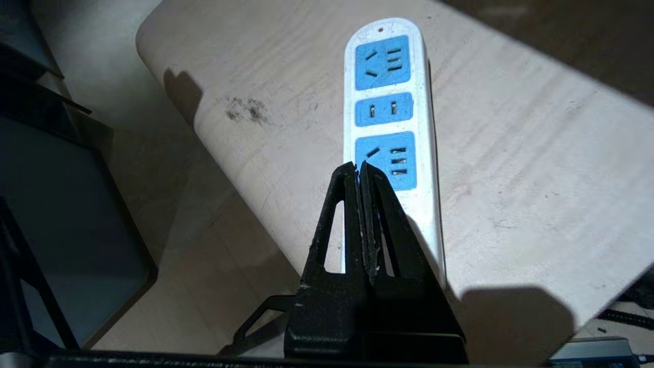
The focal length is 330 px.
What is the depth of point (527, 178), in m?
0.179
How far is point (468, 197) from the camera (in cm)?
18.7
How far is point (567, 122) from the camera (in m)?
0.181
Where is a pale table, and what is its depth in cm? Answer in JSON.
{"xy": [511, 168], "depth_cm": 18.4}
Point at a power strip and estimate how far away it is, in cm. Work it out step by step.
Location: (390, 128)
Edges: (343, 158), (435, 151)
Span in the image = √((435 − 343)² + (158 − 151)²) = 92 px
True span ≈ 5.2 cm
Distance from the camera = focal length × true span / span in the image = 330 × 5.2 / 92 = 18.7 cm
